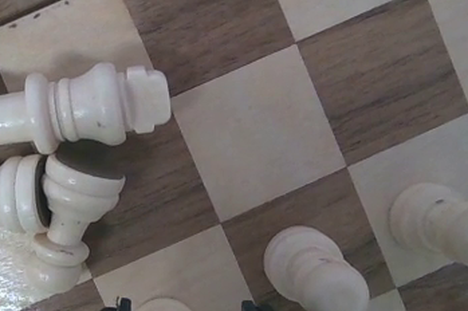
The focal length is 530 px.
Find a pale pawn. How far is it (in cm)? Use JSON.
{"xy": [433, 220], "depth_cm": 10.3}
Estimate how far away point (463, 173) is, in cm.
11.6
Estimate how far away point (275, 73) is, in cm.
11.4
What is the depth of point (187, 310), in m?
0.115
